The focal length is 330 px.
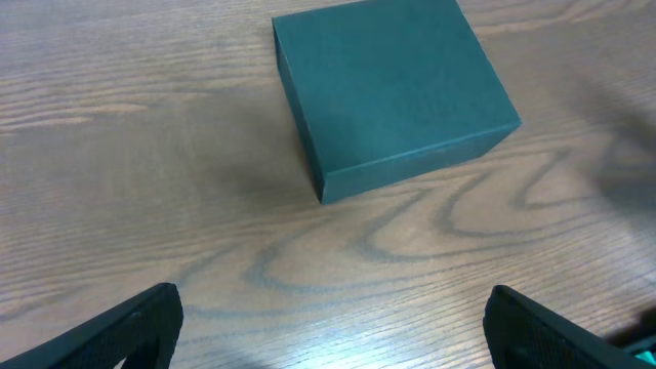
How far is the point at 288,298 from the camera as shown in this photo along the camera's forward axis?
32.8 centimetres

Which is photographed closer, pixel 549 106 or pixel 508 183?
pixel 508 183

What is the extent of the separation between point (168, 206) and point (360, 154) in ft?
0.69

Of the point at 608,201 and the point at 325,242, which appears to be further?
the point at 608,201

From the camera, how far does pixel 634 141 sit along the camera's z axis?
1.387 ft

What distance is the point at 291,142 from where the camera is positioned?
0.38 m

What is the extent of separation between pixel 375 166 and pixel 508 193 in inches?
7.41

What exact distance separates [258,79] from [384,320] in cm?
30.8

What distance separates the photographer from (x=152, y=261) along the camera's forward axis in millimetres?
328

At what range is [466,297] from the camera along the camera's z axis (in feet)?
1.12

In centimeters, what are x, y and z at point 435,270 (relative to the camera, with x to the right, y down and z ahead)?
(11.1, 9.0, 34.9)

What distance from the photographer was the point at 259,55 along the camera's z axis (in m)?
0.42

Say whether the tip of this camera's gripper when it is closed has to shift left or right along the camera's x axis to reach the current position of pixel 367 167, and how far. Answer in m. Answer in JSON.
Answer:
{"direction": "right", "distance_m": 0.034}

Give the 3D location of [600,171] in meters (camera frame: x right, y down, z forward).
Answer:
(0.332, -0.015, 0.404)

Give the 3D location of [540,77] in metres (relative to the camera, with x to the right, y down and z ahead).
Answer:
(0.284, -0.144, 0.443)

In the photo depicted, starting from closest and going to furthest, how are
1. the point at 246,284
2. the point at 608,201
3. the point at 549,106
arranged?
the point at 246,284, the point at 608,201, the point at 549,106

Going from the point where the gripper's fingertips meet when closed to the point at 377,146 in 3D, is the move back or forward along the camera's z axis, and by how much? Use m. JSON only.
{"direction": "forward", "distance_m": 0.202}

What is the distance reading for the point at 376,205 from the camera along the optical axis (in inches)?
14.42

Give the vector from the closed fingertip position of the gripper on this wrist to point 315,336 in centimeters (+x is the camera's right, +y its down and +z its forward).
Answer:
(-1.3, 11.3, 22.3)

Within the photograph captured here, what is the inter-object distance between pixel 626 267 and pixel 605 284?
36 millimetres

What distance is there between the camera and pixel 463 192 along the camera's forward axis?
0.38 m

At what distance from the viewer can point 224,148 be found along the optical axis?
1.224 feet

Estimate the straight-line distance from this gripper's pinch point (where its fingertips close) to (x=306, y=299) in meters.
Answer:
0.25

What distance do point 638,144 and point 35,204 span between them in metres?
0.70

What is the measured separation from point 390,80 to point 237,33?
0.743 ft

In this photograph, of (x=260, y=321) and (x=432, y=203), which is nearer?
(x=260, y=321)

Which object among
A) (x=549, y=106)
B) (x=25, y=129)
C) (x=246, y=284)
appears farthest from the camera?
(x=549, y=106)
